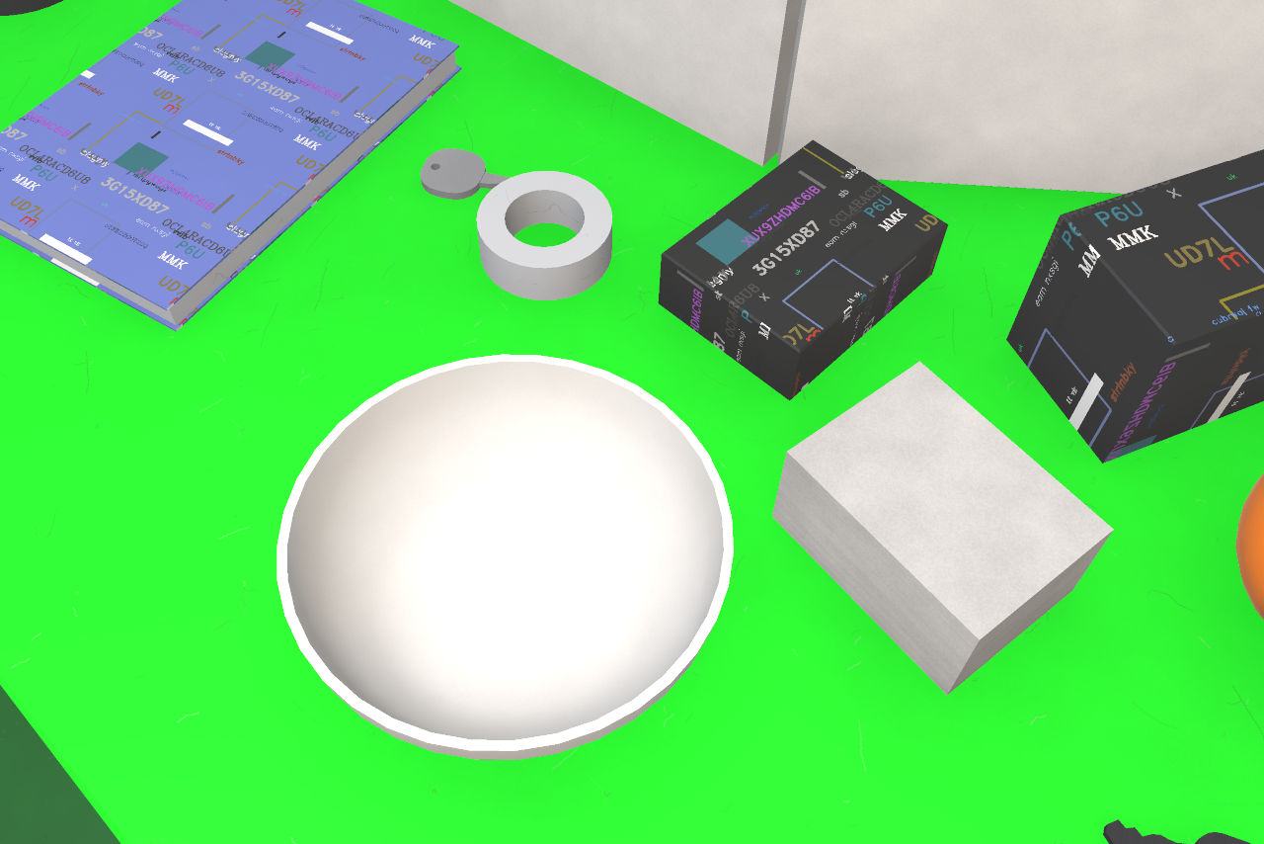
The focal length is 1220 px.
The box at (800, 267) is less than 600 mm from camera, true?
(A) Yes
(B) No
A
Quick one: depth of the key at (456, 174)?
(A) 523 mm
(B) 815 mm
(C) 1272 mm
A
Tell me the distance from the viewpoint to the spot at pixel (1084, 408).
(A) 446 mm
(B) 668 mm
A
